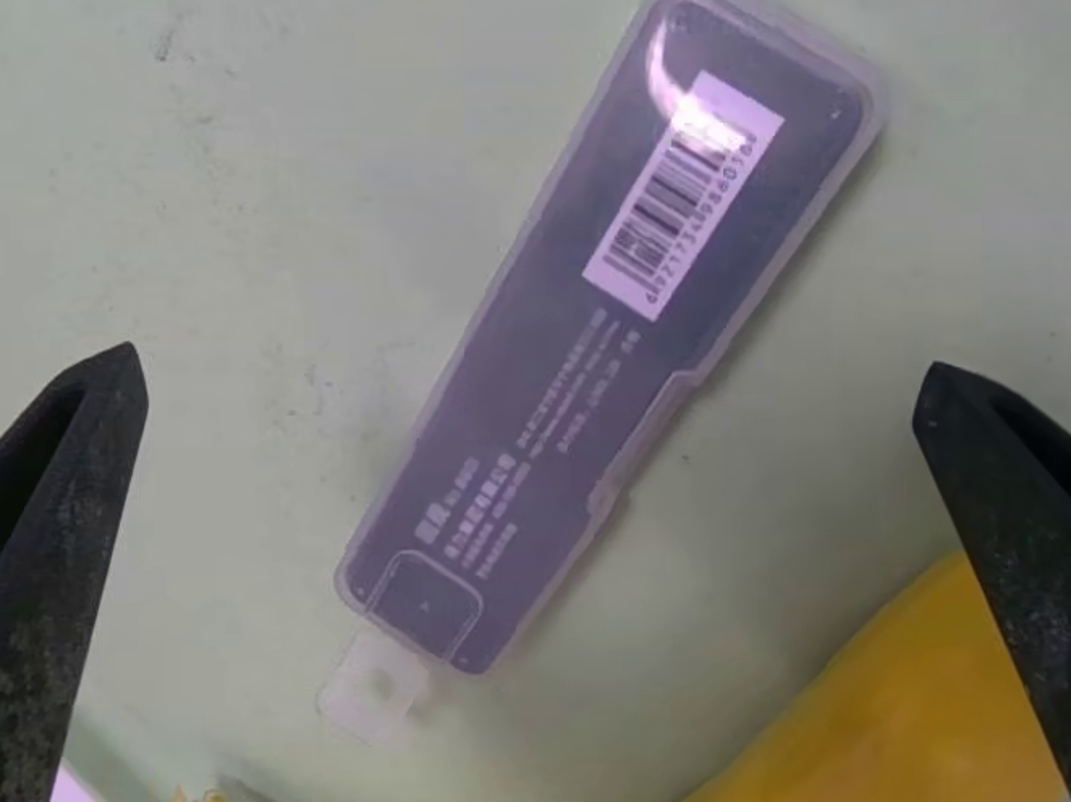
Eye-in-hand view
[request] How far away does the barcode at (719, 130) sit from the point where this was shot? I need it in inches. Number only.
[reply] 5.5
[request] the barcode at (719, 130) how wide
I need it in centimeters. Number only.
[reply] 1.2
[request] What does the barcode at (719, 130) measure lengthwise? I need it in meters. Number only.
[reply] 0.033
